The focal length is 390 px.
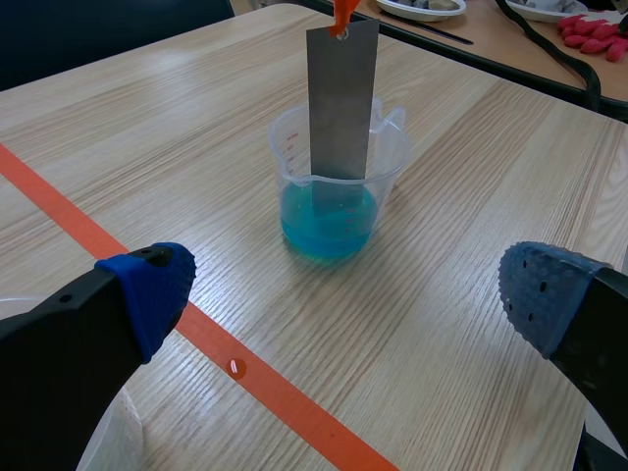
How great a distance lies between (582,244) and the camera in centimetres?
33.5

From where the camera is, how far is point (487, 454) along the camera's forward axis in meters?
0.215

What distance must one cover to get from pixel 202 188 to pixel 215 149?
0.058m

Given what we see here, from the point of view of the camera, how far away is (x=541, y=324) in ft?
0.296

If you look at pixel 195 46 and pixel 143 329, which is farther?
pixel 195 46

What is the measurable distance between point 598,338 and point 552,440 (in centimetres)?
19.2

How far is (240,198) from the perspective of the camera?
13.16 inches

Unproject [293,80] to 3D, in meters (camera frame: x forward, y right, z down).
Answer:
(0.483, -0.029, -0.205)

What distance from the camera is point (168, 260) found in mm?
100

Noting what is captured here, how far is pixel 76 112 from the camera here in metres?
0.397

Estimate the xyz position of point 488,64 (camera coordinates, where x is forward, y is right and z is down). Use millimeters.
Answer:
(576, 258, -271)

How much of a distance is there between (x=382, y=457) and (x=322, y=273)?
12.8cm

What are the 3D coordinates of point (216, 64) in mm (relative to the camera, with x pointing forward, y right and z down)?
(494, -129, -232)

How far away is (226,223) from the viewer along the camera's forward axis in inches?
12.34

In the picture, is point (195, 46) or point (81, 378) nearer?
point (81, 378)

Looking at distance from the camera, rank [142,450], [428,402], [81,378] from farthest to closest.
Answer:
[428,402]
[142,450]
[81,378]

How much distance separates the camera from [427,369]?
0.806 feet

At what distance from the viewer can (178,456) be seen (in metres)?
0.202

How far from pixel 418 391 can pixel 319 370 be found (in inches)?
2.45

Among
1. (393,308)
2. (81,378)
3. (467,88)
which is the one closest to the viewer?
(81,378)

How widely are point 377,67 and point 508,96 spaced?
18.0 cm

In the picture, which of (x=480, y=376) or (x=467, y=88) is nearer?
(x=480, y=376)

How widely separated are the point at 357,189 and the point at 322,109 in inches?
2.10
